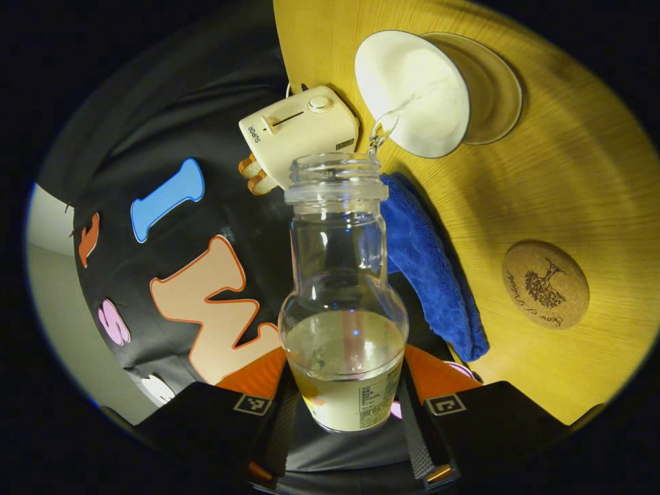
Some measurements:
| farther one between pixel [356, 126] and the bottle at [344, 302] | pixel [356, 126] |
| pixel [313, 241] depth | 8.3 cm |
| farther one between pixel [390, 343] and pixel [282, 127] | pixel [282, 127] |
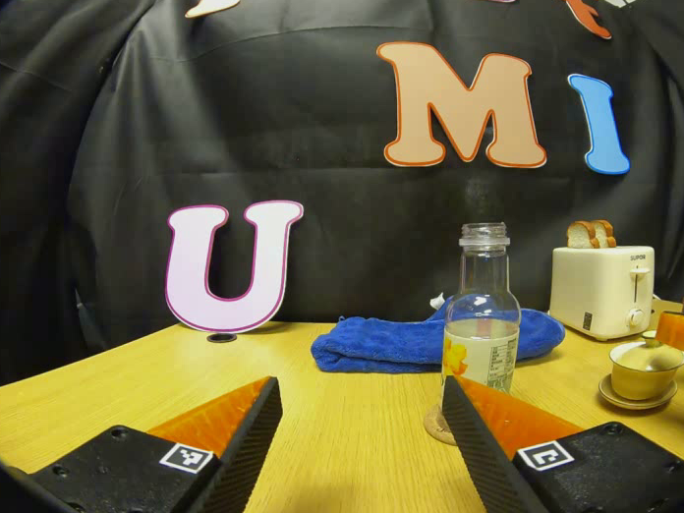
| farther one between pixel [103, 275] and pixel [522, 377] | pixel [103, 275] |
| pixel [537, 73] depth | 50.6 cm |
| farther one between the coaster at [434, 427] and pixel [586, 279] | pixel [586, 279] |
